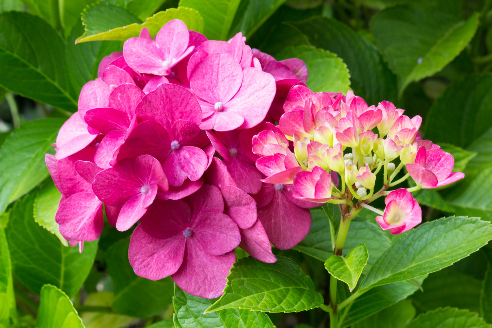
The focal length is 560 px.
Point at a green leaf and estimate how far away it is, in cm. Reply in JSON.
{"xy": [148, 23], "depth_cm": 27.6}
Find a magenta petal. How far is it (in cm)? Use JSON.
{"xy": [203, 272], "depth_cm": 22.4}
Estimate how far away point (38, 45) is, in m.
0.33
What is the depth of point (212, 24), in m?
0.32
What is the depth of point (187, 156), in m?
0.22
